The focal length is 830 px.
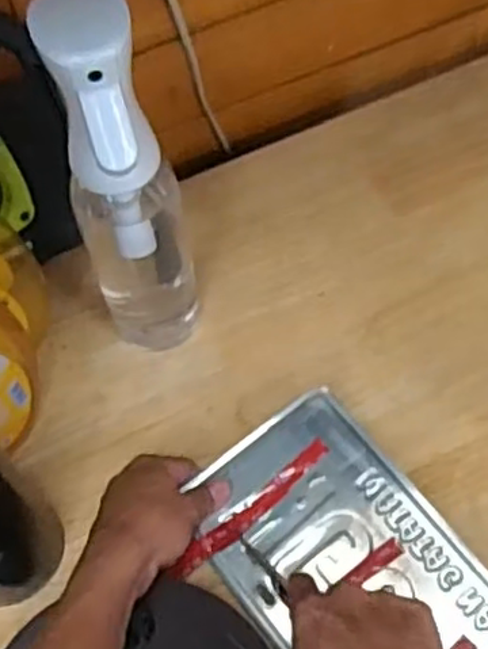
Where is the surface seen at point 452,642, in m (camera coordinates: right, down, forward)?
(0.133, 0.205, 0.512)

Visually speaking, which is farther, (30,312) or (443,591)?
(30,312)

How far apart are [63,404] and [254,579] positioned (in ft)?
0.633

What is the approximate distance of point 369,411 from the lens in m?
0.606

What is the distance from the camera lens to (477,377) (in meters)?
0.616

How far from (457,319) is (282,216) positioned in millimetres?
165

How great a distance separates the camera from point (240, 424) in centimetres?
60.7

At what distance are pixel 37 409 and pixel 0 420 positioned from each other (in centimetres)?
6.1

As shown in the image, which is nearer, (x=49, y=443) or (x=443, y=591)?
(x=443, y=591)

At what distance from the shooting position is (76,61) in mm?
414

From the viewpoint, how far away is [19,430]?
1.899 ft

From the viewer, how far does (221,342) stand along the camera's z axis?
0.648 metres

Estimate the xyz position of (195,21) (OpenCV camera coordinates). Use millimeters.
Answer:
(-36, -229, 659)

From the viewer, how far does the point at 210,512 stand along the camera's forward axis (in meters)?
0.547

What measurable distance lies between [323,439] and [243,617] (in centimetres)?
13.1

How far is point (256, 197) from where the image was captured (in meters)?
0.701

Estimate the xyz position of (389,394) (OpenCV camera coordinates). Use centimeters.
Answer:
(10.9, 5.4, 61.3)

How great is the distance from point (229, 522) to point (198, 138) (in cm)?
36.0

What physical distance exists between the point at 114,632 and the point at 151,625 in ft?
0.370

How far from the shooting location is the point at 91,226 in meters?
0.546
